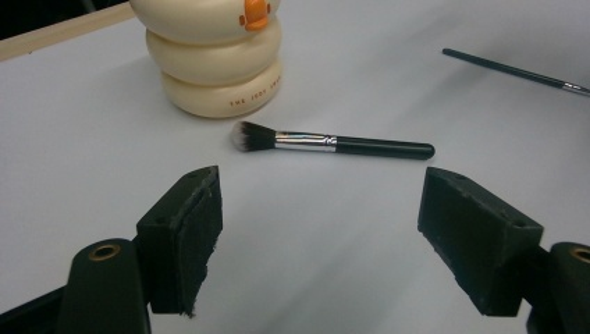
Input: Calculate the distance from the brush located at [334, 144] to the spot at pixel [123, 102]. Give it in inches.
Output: 7.3 inches
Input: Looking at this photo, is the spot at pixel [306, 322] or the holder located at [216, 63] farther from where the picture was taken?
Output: The holder located at [216, 63] is the farther one.
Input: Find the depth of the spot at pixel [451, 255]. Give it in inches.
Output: The depth is 3.4 inches.
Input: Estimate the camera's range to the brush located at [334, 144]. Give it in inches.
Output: It's roughly 8.9 inches from the lens.
